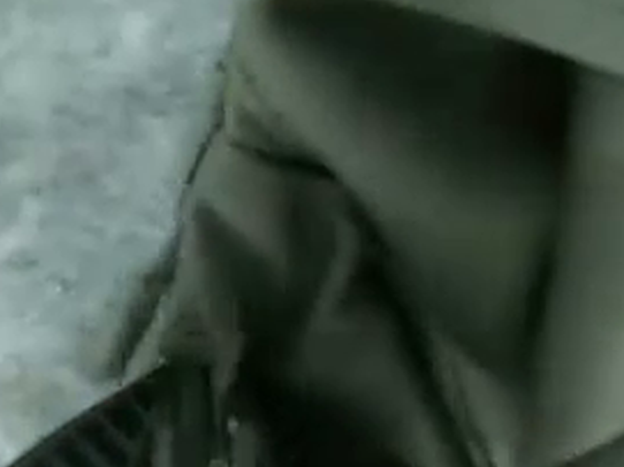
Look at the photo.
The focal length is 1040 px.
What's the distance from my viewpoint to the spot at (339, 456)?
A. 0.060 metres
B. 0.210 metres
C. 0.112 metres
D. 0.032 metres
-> C.
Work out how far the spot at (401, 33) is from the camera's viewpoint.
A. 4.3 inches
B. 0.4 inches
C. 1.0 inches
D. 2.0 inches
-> A.
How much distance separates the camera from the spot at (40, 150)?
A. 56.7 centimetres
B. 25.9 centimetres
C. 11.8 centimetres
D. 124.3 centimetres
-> C.
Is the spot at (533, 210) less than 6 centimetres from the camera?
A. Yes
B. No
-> B.
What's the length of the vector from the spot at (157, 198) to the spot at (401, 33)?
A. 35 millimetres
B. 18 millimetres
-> A.
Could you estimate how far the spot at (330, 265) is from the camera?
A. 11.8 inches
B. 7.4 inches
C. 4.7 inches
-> C.
